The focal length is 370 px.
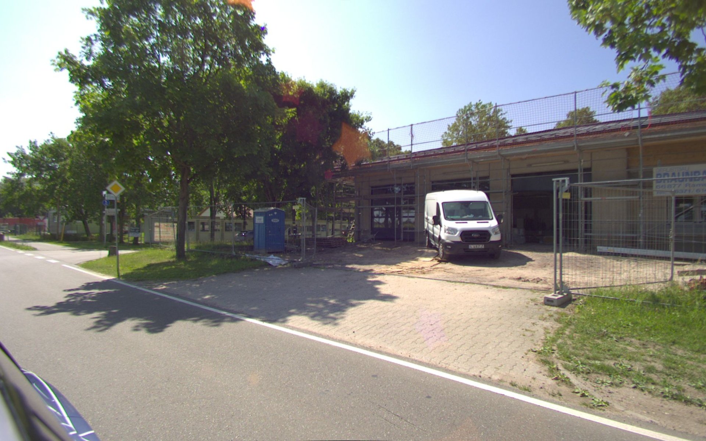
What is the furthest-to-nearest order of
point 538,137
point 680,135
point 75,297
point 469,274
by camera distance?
point 538,137 → point 680,135 → point 469,274 → point 75,297

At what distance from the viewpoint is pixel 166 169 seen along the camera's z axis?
1241cm

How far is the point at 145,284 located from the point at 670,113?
17.6 meters

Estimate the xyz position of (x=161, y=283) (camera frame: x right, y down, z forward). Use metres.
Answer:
(-5.04, 1.70, 9.94)

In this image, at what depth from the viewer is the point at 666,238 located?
15065 millimetres

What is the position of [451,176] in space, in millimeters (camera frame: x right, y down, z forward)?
(5807, -2305, 20524)

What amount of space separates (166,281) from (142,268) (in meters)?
3.38

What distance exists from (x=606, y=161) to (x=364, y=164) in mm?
11717

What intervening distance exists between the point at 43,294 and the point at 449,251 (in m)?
10.9

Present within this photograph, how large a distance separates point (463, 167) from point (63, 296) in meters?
18.0

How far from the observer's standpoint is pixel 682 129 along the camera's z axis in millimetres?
12482

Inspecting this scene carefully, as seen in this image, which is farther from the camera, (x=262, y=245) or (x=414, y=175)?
(x=414, y=175)

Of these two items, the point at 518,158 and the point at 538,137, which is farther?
the point at 518,158

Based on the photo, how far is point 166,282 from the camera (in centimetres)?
1004

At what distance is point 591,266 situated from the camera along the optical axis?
10847mm

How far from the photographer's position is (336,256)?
16.3 meters

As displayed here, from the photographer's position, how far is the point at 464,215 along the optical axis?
13991mm

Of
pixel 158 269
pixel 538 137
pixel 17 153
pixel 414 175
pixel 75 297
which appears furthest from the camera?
pixel 17 153

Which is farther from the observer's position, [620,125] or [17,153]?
[17,153]

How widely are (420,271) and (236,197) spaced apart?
82.8ft

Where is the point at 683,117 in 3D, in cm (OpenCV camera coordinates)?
(1154, -340, 1262)

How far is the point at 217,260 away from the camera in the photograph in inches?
496

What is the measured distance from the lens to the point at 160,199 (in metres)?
32.9
